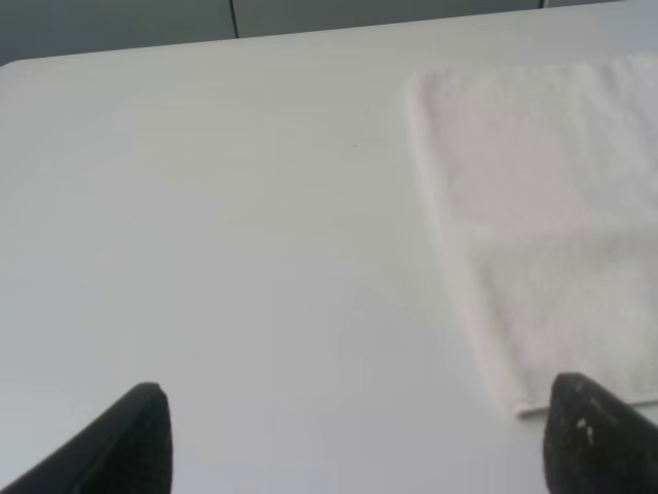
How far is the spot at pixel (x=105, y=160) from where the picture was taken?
53.7 cm

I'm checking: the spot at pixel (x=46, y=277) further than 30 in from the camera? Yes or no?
no

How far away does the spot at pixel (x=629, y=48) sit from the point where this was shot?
62.0 cm

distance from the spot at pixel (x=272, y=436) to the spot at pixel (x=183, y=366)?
7.8 cm

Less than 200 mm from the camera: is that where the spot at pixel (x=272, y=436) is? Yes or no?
no

